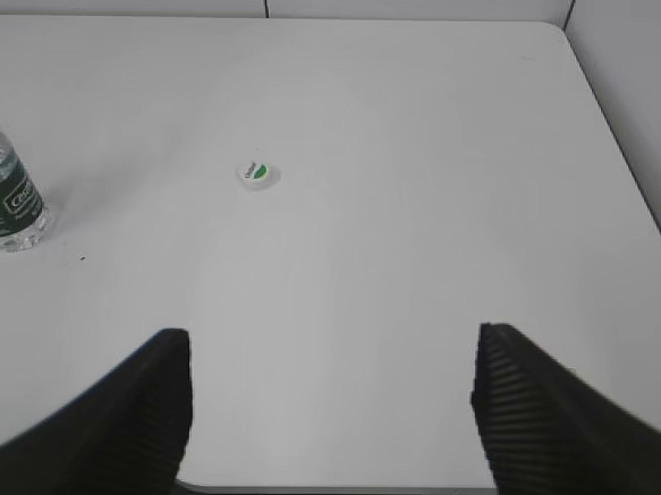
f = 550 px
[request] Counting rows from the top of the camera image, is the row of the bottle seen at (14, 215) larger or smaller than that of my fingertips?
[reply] Smaller
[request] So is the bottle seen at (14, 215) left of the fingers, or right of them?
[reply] Left
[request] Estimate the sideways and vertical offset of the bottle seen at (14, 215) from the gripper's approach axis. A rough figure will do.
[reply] Left by 26 centimetres / down by 9 centimetres
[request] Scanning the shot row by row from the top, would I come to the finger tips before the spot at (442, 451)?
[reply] Yes
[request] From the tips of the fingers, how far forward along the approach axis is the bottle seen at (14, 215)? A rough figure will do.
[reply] 33 centimetres
